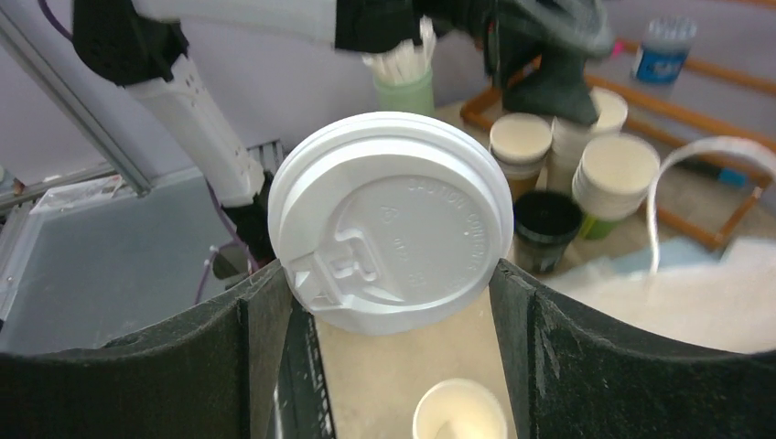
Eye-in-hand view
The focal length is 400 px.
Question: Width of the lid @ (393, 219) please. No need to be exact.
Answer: About 0.08 m.

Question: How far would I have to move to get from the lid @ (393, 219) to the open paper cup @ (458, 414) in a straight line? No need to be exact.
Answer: About 0.33 m.

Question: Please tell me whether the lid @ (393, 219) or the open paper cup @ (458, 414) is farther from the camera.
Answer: The open paper cup.

